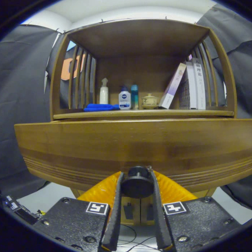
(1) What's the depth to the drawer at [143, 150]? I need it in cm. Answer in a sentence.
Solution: The camera is 14.2 cm from the drawer at [143, 150].
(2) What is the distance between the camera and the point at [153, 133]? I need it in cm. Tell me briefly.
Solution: Somewhere near 13.7 cm.
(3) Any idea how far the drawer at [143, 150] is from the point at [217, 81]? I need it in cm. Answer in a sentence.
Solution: I get 108.8 cm.
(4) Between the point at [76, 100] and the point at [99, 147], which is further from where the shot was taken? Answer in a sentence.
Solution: The farther one is the point at [76, 100].
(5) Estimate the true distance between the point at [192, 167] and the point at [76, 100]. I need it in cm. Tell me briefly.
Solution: ~48.0 cm
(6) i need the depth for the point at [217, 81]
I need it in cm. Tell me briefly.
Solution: Close to 71.5 cm.
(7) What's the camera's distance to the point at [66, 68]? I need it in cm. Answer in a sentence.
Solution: I'd say 93.1 cm.
